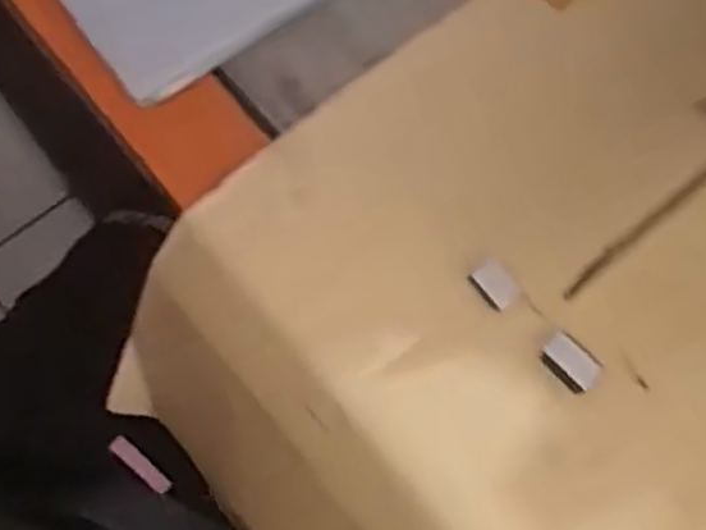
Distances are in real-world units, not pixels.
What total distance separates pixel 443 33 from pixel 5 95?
1103 millimetres

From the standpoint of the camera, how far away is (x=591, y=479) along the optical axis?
369 mm

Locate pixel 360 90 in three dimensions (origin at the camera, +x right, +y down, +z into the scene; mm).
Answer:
(3, -76, 421)

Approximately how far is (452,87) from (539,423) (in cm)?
15.1

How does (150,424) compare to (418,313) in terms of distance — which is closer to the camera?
(418,313)

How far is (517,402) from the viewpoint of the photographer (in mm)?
378

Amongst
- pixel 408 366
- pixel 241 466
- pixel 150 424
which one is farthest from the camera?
pixel 150 424

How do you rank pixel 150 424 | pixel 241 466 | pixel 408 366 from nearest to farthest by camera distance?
1. pixel 408 366
2. pixel 241 466
3. pixel 150 424

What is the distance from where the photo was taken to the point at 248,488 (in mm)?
454

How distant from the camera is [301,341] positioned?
39.2cm

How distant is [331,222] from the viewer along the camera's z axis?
1.324ft

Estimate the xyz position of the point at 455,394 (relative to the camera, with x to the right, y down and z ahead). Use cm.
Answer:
(4.0, 5.1, 38.0)

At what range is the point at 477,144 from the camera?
0.42 meters

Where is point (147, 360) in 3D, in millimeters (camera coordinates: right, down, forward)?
(-100, 46, 467)

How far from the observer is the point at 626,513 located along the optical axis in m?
0.36

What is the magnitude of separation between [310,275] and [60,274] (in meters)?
0.28

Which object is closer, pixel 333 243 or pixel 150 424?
pixel 333 243

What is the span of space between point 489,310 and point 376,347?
1.88 inches

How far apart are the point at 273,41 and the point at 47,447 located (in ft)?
0.74

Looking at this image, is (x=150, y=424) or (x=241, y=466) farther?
(x=150, y=424)

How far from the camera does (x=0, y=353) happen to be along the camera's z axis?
0.55 meters

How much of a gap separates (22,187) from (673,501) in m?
1.16

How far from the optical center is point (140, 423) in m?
0.50
